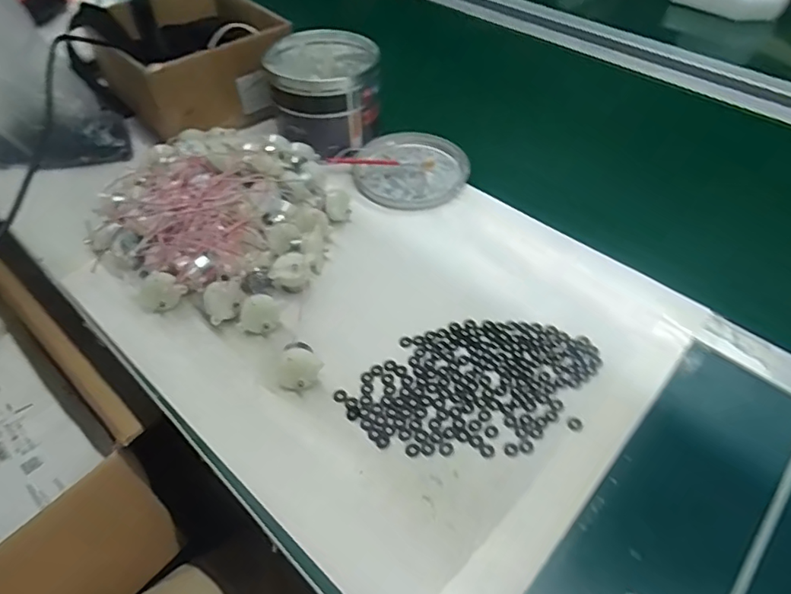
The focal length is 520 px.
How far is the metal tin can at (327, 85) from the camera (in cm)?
61.4
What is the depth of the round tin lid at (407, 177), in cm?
60.9
